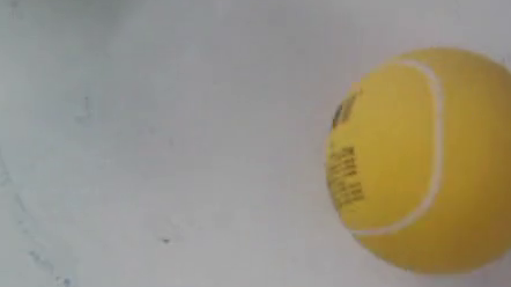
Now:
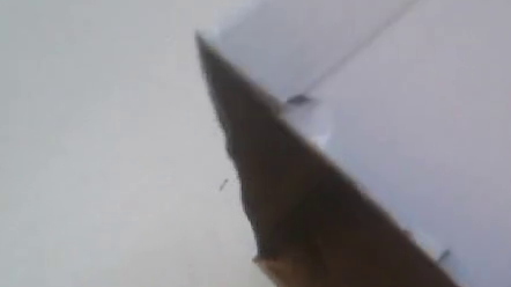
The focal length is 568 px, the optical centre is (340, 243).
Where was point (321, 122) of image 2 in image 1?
out of view
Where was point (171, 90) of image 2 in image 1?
out of view
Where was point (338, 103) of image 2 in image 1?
out of view
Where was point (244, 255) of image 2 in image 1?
out of view
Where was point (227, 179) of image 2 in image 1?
out of view
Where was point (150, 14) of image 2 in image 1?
out of view
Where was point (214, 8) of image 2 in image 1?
out of view
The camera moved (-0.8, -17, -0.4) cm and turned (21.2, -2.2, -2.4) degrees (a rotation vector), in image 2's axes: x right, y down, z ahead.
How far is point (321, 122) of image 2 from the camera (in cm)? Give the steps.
Same point in image 1: out of view, so can't triangulate
Depth by eye ≈ 10.3 cm
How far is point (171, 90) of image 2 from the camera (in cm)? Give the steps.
Same point in image 1: out of view, so can't triangulate
Depth by eye ≈ 26.1 cm
